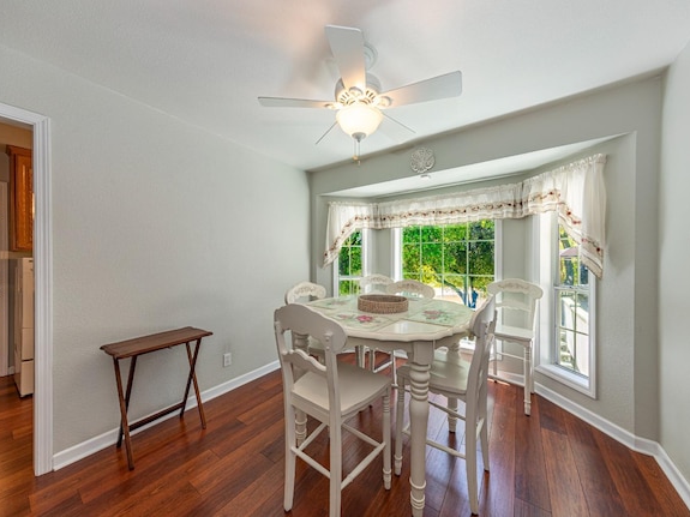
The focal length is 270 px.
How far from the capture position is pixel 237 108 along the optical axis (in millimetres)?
2037

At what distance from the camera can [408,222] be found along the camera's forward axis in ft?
11.1

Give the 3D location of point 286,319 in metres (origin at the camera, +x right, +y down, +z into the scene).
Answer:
(-0.29, 0.30, 1.34)

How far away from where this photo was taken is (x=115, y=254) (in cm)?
189

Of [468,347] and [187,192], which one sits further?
[468,347]

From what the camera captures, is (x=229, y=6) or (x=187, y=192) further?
(x=187, y=192)

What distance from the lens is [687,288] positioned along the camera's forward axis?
1.40 meters

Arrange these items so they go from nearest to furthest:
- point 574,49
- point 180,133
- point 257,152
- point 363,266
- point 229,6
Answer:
point 229,6, point 574,49, point 180,133, point 257,152, point 363,266

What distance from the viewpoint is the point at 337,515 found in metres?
1.19

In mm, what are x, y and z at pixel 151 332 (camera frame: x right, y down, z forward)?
(-1442, 556, 2063)

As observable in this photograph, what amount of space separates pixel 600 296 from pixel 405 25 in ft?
7.27

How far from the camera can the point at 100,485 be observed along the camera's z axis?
1.53m

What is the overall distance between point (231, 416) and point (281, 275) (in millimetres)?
1469

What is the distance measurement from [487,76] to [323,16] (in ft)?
3.45

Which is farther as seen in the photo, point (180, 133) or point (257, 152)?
point (257, 152)

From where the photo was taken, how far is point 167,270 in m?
2.17

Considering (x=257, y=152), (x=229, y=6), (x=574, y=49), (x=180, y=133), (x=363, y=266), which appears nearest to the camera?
(x=229, y=6)

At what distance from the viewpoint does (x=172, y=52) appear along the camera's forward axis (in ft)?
4.86

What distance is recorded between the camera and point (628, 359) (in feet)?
5.80

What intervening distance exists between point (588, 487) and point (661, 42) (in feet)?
7.80

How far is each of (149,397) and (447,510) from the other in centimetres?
212

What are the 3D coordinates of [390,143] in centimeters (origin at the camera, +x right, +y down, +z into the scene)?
(45, -113, 264)

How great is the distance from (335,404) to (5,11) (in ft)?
7.56
